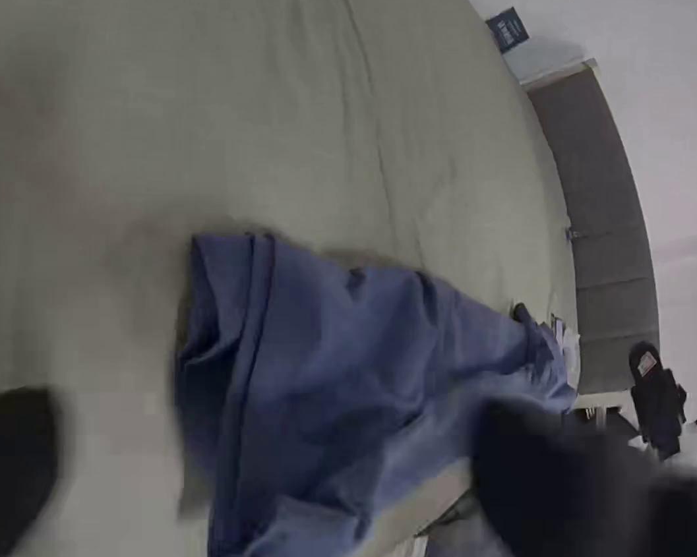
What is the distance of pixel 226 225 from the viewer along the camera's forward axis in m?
0.15

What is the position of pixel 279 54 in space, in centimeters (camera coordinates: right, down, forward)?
(-3.6, -12.9, 18.7)

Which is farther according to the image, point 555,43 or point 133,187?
point 555,43

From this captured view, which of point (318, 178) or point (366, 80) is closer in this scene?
point (318, 178)

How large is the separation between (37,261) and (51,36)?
91 mm

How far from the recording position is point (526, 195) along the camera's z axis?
27.92 inches

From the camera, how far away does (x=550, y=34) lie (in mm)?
1073

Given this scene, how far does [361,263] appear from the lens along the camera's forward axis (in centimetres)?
22.0

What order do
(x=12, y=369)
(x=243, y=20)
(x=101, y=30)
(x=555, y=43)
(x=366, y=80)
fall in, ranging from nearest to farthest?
1. (x=12, y=369)
2. (x=101, y=30)
3. (x=243, y=20)
4. (x=366, y=80)
5. (x=555, y=43)

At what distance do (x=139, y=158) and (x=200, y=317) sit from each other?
67 millimetres

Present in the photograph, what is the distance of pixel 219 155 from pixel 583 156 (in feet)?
4.46

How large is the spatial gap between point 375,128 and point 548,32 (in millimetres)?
1341

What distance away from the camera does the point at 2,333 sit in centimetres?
8.2

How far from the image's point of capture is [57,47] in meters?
0.09

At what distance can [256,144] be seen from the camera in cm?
16.8

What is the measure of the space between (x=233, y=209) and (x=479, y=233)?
31.8 centimetres

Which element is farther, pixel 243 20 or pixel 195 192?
pixel 243 20

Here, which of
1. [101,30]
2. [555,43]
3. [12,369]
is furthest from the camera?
[555,43]

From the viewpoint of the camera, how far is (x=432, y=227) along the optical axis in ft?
0.99

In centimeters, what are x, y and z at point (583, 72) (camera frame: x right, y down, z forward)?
(95.8, -73.1, 114.0)

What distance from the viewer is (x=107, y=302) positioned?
11.1 centimetres

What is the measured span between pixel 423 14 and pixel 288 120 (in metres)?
0.40

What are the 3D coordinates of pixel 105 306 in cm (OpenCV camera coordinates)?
(-8.2, 1.2, 11.0)
